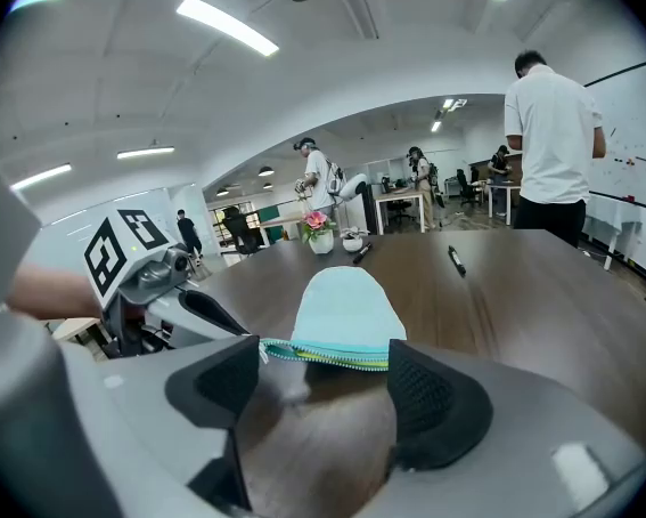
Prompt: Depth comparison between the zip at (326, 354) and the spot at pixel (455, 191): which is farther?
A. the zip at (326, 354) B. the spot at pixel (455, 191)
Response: B

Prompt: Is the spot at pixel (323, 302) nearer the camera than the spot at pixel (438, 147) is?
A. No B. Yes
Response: B

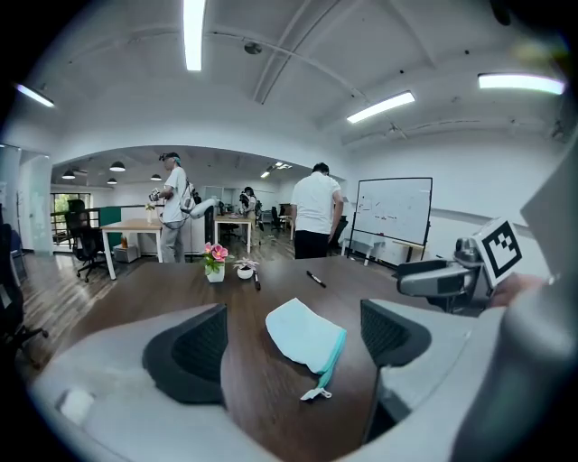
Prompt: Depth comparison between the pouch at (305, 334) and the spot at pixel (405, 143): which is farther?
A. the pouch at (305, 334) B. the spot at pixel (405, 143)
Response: B

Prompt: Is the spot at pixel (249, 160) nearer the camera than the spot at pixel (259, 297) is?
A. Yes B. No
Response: B

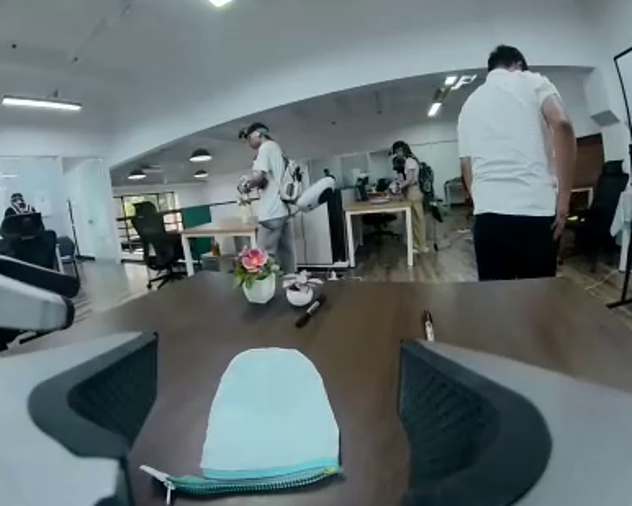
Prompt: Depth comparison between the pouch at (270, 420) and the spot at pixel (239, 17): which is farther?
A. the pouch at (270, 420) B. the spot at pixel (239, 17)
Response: B

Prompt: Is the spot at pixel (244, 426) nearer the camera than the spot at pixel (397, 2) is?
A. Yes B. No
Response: A

